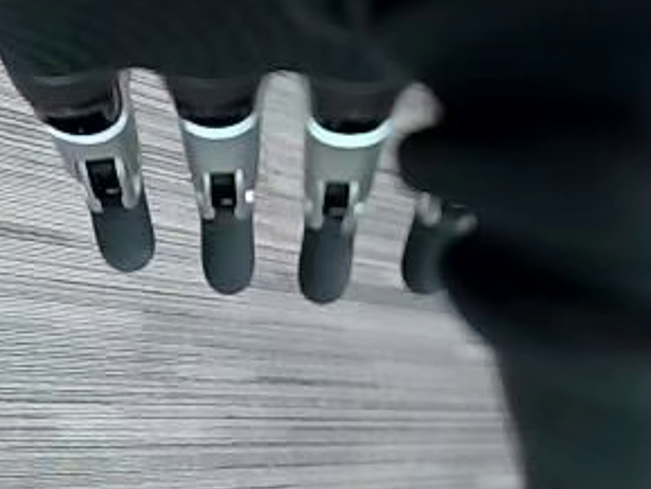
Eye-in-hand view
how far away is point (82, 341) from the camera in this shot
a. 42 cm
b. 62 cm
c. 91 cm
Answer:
b.
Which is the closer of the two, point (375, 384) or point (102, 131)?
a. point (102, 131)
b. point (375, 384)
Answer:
a.
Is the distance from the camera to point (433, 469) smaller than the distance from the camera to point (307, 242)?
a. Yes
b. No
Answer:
b.
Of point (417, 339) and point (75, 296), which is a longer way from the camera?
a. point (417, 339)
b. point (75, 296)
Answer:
a.
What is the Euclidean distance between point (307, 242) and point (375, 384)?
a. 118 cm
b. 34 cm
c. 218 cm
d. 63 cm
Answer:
d.
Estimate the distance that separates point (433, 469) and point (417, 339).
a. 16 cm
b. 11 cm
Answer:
a.
